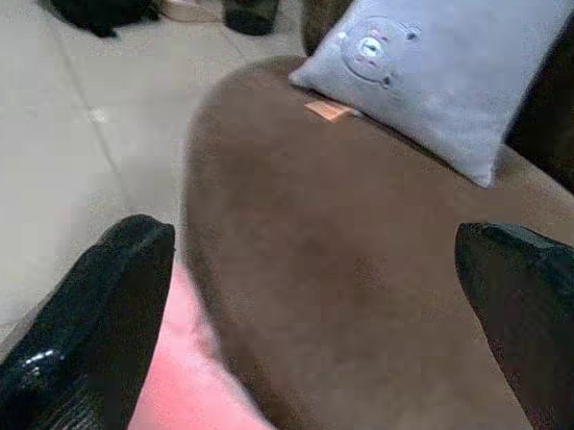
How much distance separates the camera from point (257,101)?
53.9 centimetres
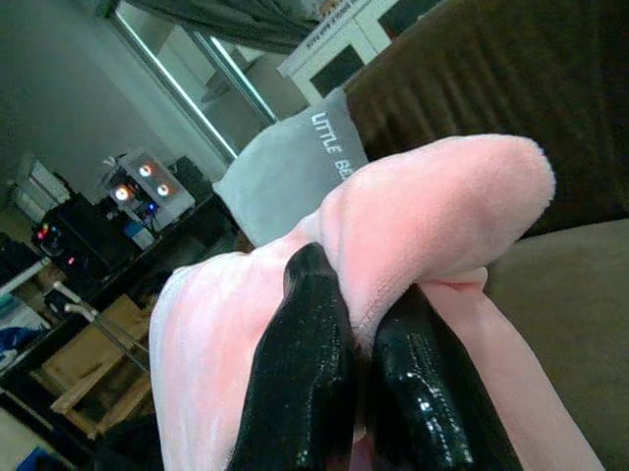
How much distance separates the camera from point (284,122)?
64.6 centimetres
